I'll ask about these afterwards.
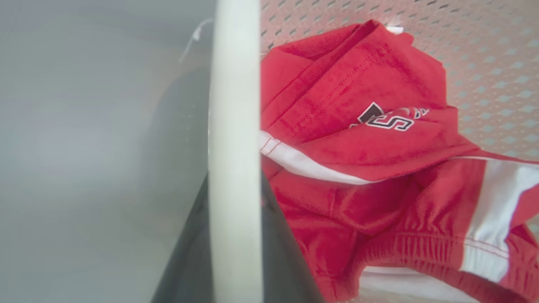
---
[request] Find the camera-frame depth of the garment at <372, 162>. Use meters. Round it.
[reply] The garment at <372, 162> sits about 0.19 meters away.
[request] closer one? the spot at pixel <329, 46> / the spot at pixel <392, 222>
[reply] The spot at pixel <392, 222>.
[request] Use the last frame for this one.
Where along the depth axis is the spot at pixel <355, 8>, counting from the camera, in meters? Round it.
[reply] Its depth is about 0.20 meters.
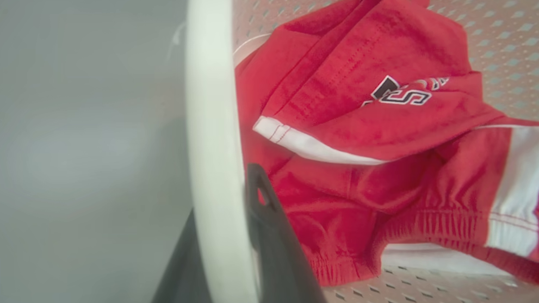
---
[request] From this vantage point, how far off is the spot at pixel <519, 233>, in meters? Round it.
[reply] Maybe 0.14 meters.
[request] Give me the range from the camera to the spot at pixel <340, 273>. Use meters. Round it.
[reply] 0.19 meters.
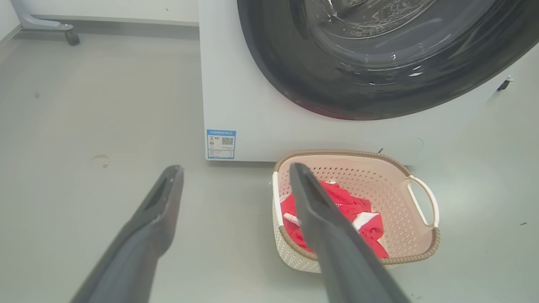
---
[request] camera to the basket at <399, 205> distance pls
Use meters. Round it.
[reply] Looks like 0.63 meters.
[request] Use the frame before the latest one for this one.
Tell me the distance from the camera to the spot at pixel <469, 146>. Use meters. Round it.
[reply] Looks like 0.17 meters.
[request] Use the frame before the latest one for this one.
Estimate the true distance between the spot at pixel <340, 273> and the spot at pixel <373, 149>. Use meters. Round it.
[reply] Looks like 0.09 meters.
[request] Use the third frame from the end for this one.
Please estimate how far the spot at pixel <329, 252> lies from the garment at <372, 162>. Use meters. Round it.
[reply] 0.07 meters or so.
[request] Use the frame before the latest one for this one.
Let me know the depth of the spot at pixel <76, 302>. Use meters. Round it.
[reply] Looks like 0.19 meters.
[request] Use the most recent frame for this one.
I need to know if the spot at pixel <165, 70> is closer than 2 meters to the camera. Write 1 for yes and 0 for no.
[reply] 1
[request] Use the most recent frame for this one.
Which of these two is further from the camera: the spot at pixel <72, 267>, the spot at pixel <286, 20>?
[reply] The spot at pixel <72, 267> is the farther one.
